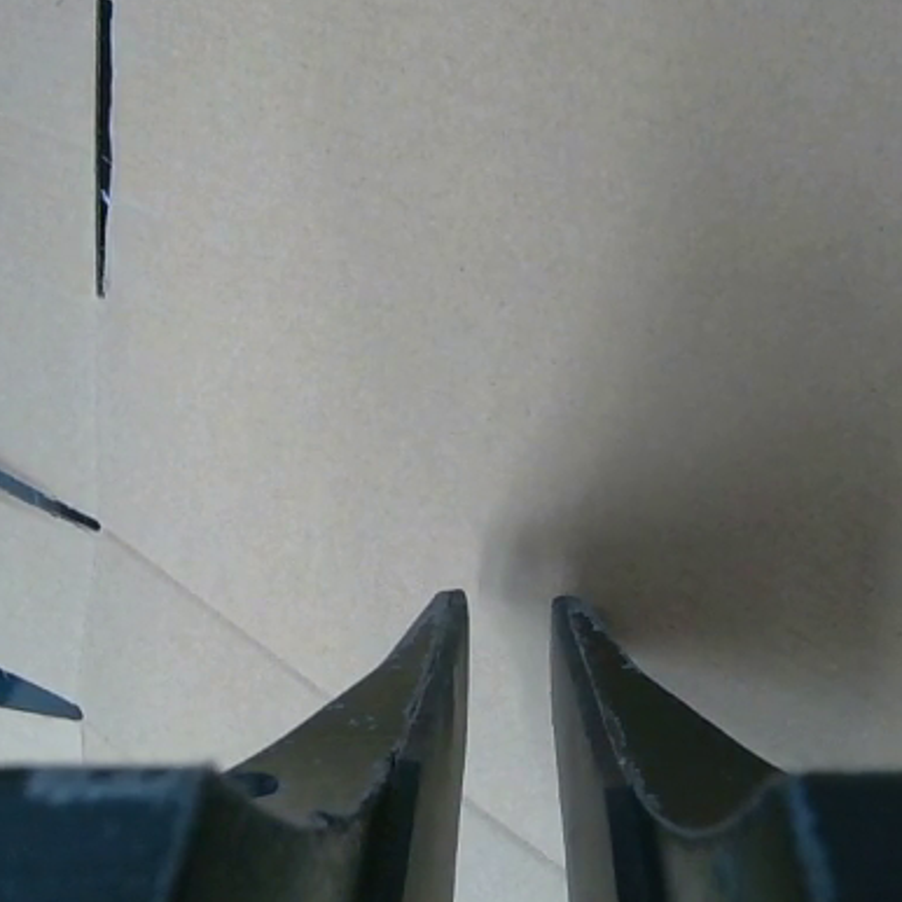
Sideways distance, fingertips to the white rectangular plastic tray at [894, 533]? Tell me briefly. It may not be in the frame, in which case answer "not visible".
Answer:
not visible
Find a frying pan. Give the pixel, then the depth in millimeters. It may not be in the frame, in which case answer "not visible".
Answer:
not visible
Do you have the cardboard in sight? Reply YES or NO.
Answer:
YES
